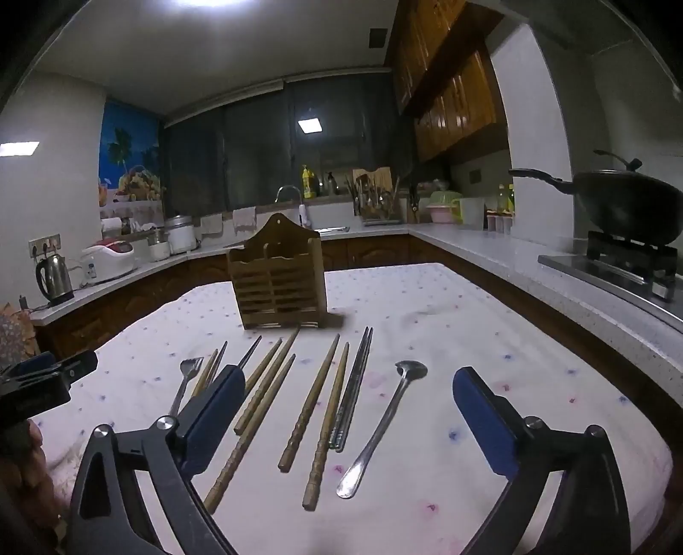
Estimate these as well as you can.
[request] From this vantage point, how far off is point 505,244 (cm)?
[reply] 71.1 centimetres
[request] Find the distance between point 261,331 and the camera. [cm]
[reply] 41.5 centimetres
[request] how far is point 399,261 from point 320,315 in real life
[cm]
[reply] 114.2 centimetres
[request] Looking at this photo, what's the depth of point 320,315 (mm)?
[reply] 415 millimetres
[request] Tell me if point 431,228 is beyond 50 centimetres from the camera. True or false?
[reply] true
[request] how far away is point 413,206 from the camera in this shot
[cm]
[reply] 171.5 centimetres
